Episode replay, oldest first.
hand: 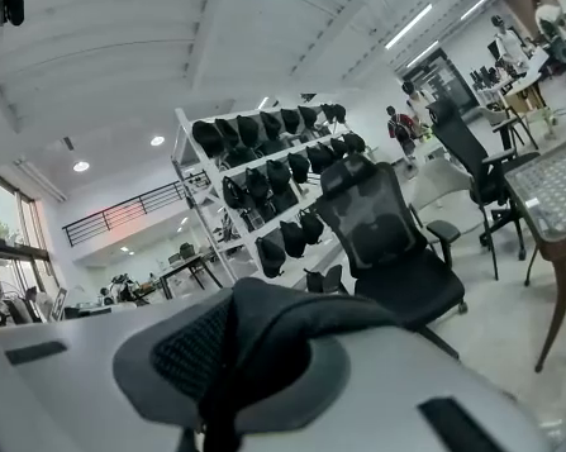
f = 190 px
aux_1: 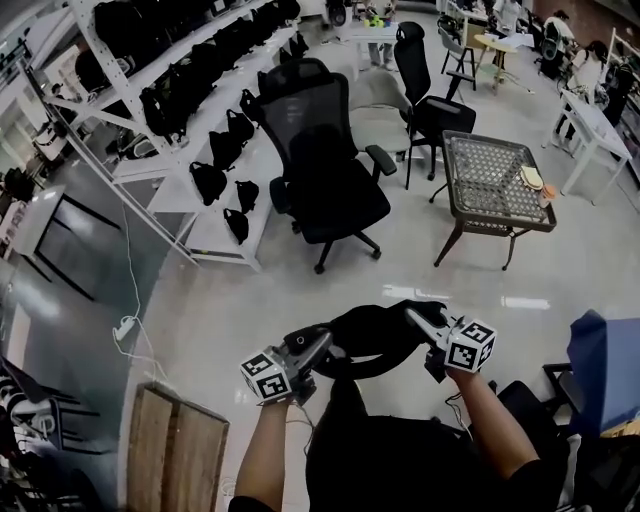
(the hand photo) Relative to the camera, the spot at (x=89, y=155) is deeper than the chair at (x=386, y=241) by two hundred nineteen centimetres.
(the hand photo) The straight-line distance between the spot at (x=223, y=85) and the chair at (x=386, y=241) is two hundred forty-nine centimetres.
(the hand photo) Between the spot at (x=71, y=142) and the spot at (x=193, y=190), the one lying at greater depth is the spot at (x=71, y=142).
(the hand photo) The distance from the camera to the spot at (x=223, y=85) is two hundred centimetres.
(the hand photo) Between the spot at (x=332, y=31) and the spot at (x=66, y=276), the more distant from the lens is the spot at (x=66, y=276).
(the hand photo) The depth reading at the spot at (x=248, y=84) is two hundred twenty-nine centimetres.
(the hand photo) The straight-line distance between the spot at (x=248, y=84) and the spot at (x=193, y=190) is one hundred ninety-seven centimetres.
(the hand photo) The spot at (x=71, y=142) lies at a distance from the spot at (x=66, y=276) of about four hundred one centimetres.
